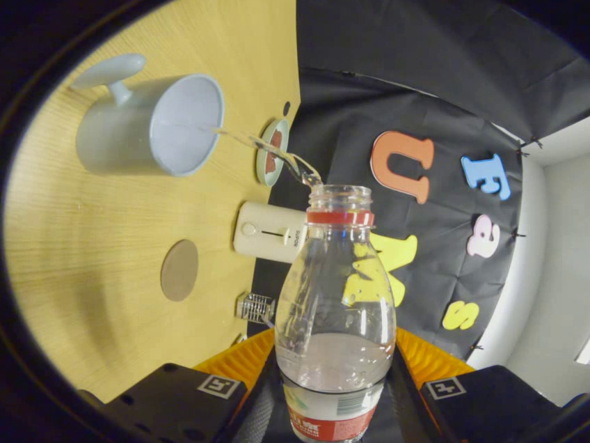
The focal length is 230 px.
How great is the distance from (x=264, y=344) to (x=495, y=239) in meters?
1.295

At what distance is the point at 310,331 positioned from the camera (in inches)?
3.49

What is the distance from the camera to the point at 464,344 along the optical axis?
87.5cm

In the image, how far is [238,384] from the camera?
6.5 centimetres

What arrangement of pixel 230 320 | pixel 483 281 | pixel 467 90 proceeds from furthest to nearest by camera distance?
pixel 483 281 → pixel 467 90 → pixel 230 320

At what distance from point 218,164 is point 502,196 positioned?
1322mm

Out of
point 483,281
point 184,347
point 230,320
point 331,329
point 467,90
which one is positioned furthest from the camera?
point 483,281

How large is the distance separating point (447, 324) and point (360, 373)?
120.6 centimetres

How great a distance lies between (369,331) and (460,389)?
5.1cm

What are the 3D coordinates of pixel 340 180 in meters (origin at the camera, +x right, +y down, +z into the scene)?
(0.164, -0.178, 0.819)

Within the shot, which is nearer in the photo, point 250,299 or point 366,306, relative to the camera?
point 366,306

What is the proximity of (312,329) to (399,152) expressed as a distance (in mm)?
925

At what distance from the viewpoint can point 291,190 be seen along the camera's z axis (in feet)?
2.668

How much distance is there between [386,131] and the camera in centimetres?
81.8

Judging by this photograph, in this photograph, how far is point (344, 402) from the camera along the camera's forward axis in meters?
0.076

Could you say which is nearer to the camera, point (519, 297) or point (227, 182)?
point (227, 182)

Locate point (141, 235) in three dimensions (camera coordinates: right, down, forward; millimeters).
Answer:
(-175, 12, 214)

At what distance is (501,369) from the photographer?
0.043 m

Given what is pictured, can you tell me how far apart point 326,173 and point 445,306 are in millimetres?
917

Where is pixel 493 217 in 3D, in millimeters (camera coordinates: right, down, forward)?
(1009, -50, 848)

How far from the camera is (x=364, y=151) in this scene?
0.819 m

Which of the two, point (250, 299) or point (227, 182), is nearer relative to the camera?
point (227, 182)

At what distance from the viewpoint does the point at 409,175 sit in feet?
2.719
